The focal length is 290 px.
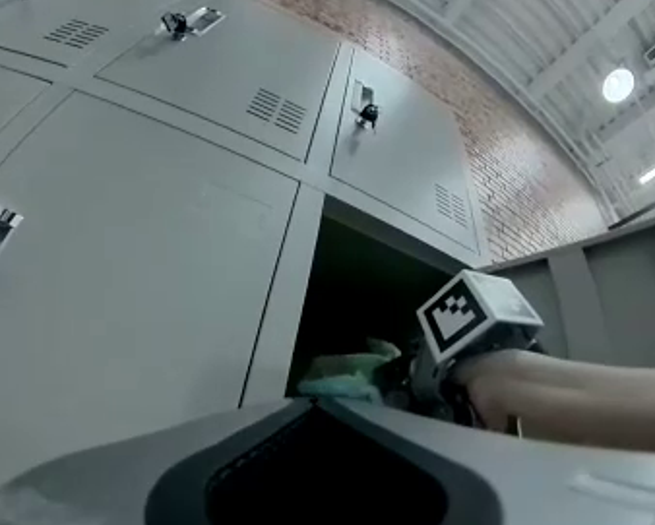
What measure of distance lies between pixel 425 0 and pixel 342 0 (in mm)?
1783

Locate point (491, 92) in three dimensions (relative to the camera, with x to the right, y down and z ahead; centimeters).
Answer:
(180.6, -180.9, 268.9)

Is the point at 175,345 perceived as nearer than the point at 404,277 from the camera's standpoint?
Yes

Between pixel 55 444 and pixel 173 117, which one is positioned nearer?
pixel 55 444

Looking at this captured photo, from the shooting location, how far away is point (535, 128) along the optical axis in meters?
3.075

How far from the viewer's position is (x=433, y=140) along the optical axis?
500mm

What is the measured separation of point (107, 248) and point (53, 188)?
74 mm

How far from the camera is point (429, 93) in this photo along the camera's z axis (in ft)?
1.985

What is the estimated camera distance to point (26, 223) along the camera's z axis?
151 mm

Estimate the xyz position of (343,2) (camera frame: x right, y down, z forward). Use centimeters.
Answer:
(18.3, -213.9, 191.7)

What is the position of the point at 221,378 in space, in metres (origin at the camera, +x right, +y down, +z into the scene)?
(-0.072, 0.082, 0.188)

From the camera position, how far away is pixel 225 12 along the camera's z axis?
0.384m

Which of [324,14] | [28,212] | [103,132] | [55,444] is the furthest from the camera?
[324,14]

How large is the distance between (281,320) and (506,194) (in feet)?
6.009

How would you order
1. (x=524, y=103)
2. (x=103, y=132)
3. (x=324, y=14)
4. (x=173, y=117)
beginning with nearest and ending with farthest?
1. (x=103, y=132)
2. (x=173, y=117)
3. (x=324, y=14)
4. (x=524, y=103)

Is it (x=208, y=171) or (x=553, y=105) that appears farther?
(x=553, y=105)

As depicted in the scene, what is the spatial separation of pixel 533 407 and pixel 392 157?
0.345 metres

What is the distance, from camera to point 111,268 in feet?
0.579

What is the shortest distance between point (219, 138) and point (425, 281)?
1.065 feet

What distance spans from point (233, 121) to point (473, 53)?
427.7 centimetres

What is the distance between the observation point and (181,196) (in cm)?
22.5

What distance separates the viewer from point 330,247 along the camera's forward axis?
0.368 m

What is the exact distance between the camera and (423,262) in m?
0.379
